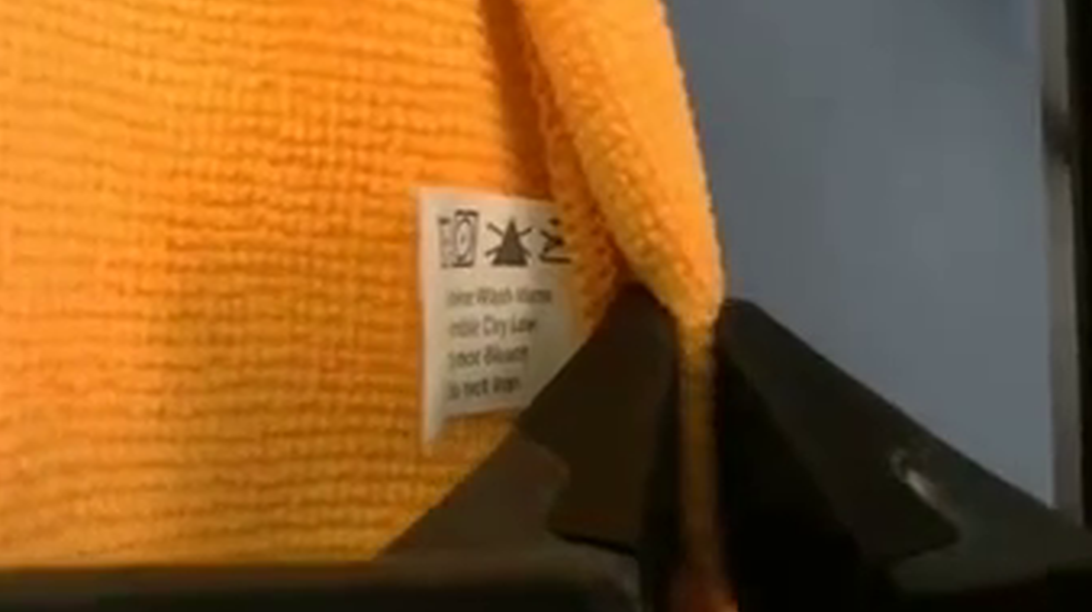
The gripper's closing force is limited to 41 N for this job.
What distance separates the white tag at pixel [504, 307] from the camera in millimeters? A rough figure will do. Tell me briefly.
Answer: 105 millimeters from the camera.
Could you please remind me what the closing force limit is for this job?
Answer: The closing force limit for this job is 41 N.
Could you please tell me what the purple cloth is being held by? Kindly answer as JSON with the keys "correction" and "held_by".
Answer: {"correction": "The cloth is orange, not purple.", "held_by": "dark gripper jaws"}
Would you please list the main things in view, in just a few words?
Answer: Textured cloth, care label, gripper jaws, grey-blue background.
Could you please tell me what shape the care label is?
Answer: The care label looks roughly rectangular, with part of it hidden.
